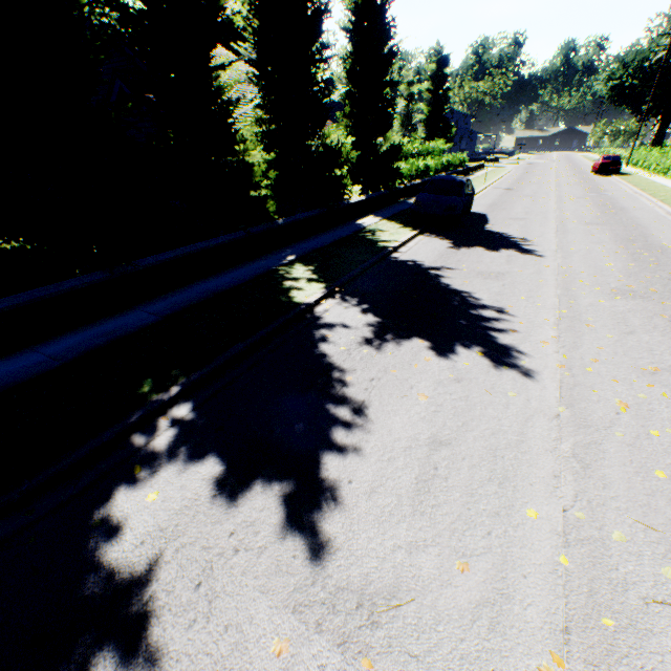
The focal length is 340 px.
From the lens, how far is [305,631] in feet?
7.49

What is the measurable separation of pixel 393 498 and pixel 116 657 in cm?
226

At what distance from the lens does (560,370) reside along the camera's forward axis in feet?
15.8

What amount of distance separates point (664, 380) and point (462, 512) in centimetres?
382

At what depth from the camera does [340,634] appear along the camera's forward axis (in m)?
2.26

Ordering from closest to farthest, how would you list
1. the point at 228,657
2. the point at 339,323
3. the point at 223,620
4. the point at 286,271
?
1. the point at 228,657
2. the point at 223,620
3. the point at 339,323
4. the point at 286,271

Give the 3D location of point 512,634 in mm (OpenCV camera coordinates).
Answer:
(1178, 1995, 2236)

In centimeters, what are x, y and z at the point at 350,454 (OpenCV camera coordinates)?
(16, 127, 359)

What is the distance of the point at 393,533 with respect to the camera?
2.85 metres

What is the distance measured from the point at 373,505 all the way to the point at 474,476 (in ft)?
3.48

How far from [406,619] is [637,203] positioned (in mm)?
22843

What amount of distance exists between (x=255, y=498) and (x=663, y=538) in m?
3.48

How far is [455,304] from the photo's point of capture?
688 centimetres

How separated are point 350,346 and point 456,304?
272cm

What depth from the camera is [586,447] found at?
11.8ft

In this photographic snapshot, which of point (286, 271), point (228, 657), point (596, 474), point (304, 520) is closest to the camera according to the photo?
point (228, 657)

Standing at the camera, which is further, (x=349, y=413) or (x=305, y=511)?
(x=349, y=413)

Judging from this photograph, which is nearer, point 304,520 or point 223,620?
point 223,620

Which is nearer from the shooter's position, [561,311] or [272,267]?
[561,311]

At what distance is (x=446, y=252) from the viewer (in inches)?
404

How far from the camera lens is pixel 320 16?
10.5 metres

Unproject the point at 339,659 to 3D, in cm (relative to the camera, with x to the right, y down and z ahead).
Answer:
(2, 208, 215)

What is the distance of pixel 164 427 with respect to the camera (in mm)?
4027
